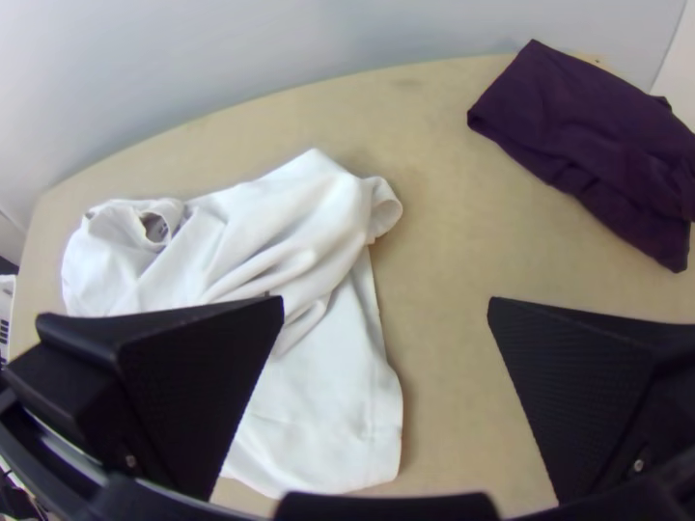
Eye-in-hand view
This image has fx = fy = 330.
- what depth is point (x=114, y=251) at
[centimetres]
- 35.2 cm
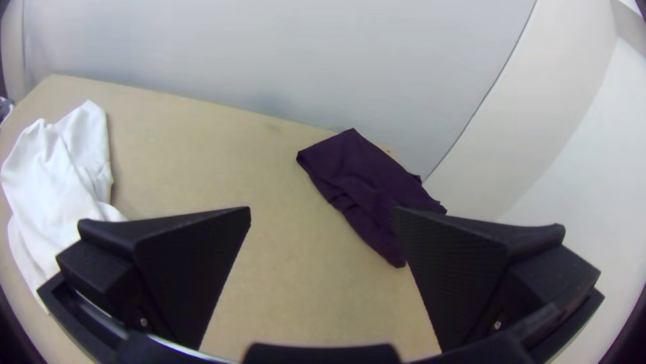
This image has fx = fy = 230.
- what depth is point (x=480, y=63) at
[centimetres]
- 52.2 cm
